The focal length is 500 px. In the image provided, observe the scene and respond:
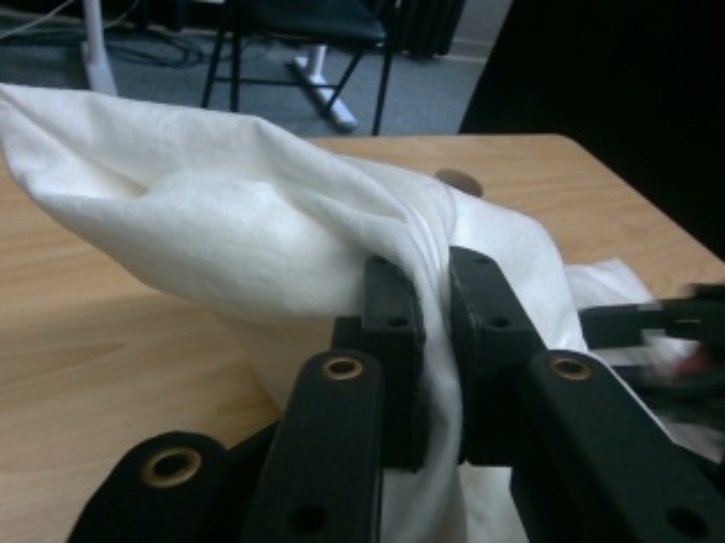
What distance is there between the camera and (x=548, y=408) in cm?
6.4

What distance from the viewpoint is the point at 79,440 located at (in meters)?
0.228

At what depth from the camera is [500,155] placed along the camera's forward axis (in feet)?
1.836

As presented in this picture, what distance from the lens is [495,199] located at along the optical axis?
48.8 centimetres

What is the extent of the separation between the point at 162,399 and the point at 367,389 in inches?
8.48

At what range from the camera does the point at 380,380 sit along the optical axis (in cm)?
7.0

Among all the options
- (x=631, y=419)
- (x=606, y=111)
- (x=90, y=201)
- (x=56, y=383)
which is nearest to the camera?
(x=631, y=419)

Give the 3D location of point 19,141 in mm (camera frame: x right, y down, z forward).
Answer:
(-85, -32, 126)

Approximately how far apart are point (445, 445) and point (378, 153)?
1.430ft

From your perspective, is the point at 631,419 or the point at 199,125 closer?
the point at 631,419

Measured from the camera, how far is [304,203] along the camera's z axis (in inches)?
4.63

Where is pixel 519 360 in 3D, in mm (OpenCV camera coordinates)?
(25, 14, 78)

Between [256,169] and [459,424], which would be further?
[256,169]

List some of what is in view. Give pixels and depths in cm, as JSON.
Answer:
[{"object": "fabric", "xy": [238, 228], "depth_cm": 11.0}]

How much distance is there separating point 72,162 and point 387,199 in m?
0.083

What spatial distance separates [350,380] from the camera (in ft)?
0.229

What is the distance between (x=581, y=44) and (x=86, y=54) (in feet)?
5.102

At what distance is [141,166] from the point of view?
0.129 meters
